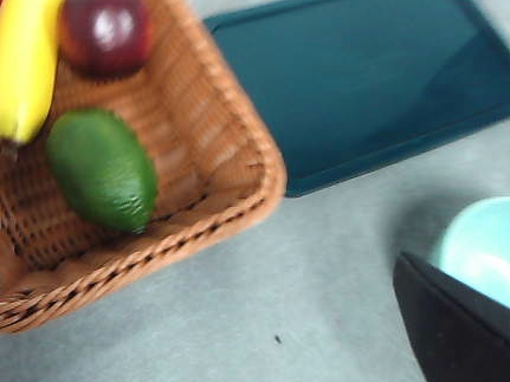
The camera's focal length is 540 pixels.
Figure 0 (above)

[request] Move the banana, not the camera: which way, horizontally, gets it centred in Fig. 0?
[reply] Right
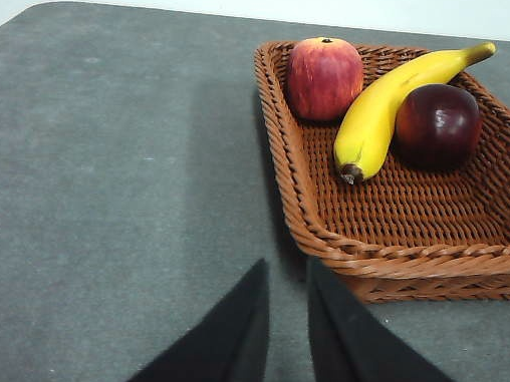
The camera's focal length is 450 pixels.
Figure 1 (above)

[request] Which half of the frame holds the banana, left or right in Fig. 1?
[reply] Right
